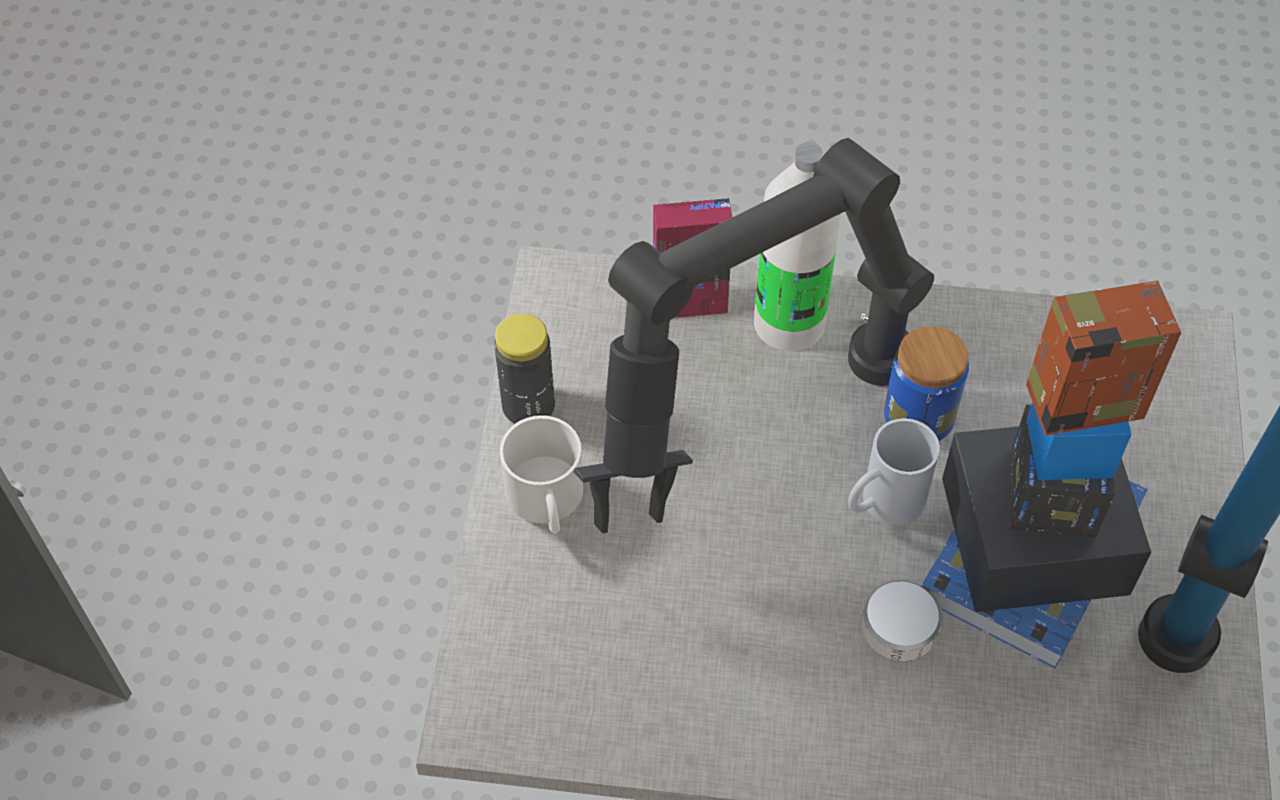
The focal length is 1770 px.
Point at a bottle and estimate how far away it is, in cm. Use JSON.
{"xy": [796, 270], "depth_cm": 202.0}
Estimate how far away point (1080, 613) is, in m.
1.92
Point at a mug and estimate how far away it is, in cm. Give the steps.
Position in the image: (541, 470)
Opposite edges: (539, 416), (543, 522)
Span in the image = √((543 - 539)² + (522 - 416)²) = 106 px
True span ≈ 12.0 cm
Distance = focal length · true span / span in the image = 1770 · 12.0 / 106 = 200.4 cm
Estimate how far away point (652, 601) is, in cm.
196.4
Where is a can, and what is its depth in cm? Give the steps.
Position in the image: (901, 620)
Opposite edges: (890, 658), (912, 582)
Span in the image = √((912 - 890)² + (658 - 582)²) = 79 px
True span ≈ 8.9 cm
Distance = focal length · true span / span in the image = 1770 · 8.9 / 79 = 199.4 cm
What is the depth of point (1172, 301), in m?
3.31
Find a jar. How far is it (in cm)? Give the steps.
Position in the image: (524, 367)
Opposite edges: (497, 371), (551, 364)
Span in the image = √((551 - 497)² + (371 - 364)²) = 54 px
True span ≈ 6.2 cm
Distance = focal length · true span / span in the image = 1770 · 6.2 / 54 = 203.2 cm
